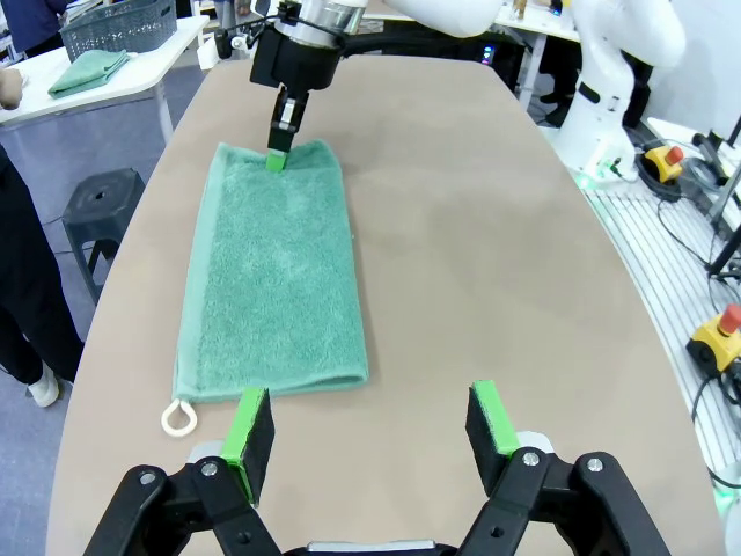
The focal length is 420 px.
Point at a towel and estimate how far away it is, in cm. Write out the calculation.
Pixel: (278, 278)
Edge pixels: (188, 275), (353, 259)
Size in pixels = √((353 - 188)² + (275 - 259)²) = 166 px
Real size ≈ 17.0 cm
Distance from the camera = focal length · real size / size in pixels = 420 · 17.0 / 166 = 43.0 cm
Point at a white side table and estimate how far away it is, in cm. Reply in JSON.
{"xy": [126, 75], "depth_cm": 78.2}
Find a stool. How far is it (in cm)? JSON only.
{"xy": [109, 204], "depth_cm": 117.8}
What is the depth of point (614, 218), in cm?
72.8
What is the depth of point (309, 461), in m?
0.298
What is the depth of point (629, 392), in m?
0.343
